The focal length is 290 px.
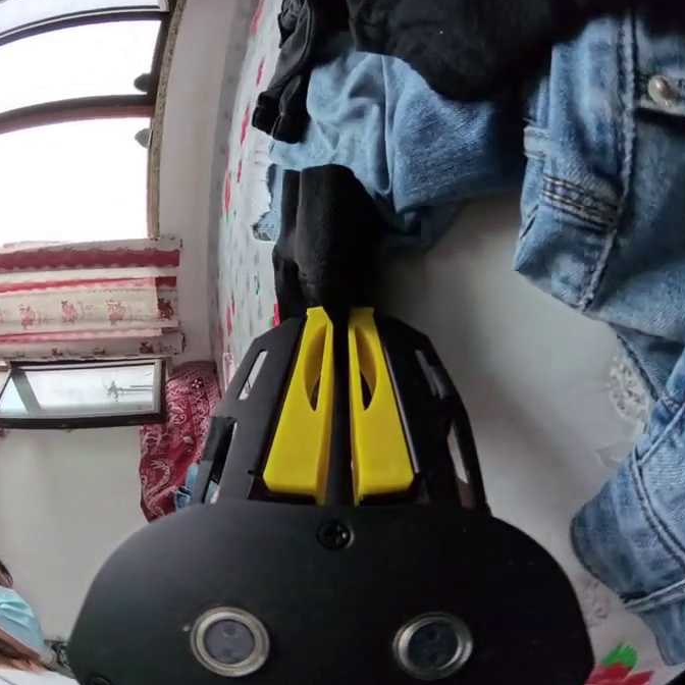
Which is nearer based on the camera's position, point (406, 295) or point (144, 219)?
point (406, 295)

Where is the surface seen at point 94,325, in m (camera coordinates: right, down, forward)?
(-1.552, -0.070, 1.383)

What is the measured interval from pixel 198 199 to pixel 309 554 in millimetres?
1697

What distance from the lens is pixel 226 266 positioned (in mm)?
1066

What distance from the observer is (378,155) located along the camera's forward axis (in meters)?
0.16

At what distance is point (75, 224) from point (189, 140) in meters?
0.86

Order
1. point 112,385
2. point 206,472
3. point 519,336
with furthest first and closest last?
point 112,385 > point 519,336 > point 206,472

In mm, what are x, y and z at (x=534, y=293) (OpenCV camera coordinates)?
(86, -20, 110)

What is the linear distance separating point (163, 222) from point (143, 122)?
23.43 inches

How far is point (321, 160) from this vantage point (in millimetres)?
254

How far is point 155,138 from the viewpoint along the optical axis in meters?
1.00

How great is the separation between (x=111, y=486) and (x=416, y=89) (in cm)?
254.4

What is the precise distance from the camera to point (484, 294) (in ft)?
0.44

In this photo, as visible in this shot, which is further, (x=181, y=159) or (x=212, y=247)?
(x=212, y=247)

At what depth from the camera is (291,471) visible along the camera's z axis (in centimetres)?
6.5

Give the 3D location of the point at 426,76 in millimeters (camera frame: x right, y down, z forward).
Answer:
(35, -103, 80)

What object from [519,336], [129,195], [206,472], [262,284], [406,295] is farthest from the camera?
[129,195]

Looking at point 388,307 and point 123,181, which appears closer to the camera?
point 388,307

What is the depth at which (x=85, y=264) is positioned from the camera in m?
1.14

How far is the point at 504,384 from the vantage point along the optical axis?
13.1 cm

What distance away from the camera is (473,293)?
141mm

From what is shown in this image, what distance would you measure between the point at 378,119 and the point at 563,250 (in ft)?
0.51

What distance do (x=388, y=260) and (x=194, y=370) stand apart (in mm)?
2080
